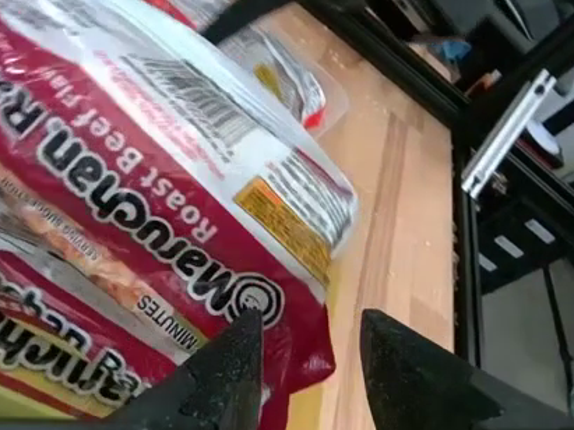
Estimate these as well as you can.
gap between jaw tips and the dark red Maruchan packet at (166, 201) in cm?
=> 4.9
